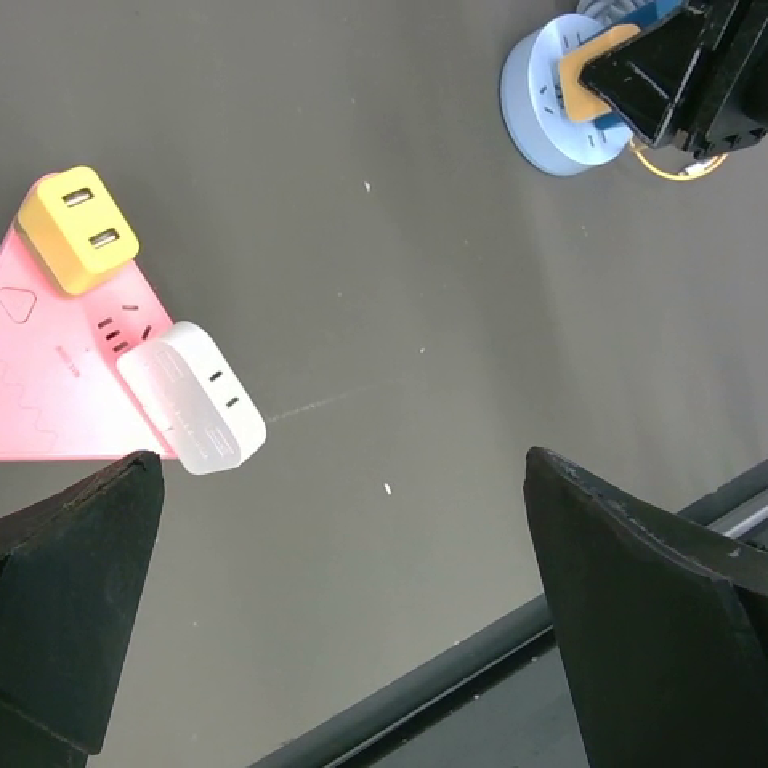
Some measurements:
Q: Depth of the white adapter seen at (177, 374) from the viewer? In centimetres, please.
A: approx. 25.6 centimetres
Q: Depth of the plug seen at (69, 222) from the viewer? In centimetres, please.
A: approx. 23.8 centimetres
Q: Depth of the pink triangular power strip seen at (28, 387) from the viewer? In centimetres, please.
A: approx. 26.5 centimetres
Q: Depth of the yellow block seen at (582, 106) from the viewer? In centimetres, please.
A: approx. 39.2 centimetres
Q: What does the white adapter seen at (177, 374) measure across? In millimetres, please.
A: approx. 63 millimetres
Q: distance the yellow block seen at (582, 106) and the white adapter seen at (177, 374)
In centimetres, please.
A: approx. 31.0 centimetres
